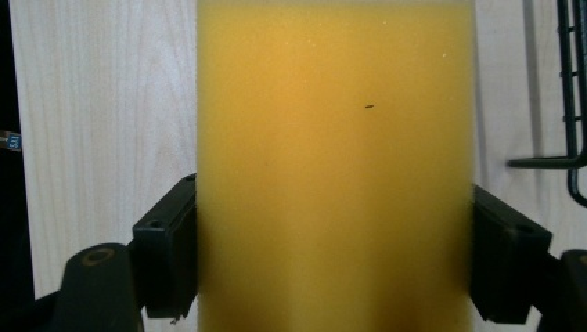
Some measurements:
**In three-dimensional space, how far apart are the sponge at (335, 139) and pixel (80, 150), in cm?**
The 3D distance between the sponge at (335, 139) and pixel (80, 150) comes to 14.1 cm.

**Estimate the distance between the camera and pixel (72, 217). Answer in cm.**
The range from the camera to pixel (72, 217) is 14.9 cm.

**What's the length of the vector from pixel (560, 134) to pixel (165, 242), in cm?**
A string stretched from pixel (560, 134) to pixel (165, 242) would measure 18.9 cm.

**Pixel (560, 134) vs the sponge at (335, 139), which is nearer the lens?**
Of the sponge at (335, 139) and pixel (560, 134), the one nearer the lens is the sponge at (335, 139).

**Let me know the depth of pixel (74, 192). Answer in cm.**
The range from the camera to pixel (74, 192) is 14.9 cm.

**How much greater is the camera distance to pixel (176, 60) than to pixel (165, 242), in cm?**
The depth offset of pixel (176, 60) relative to pixel (165, 242) is 8.6 cm.

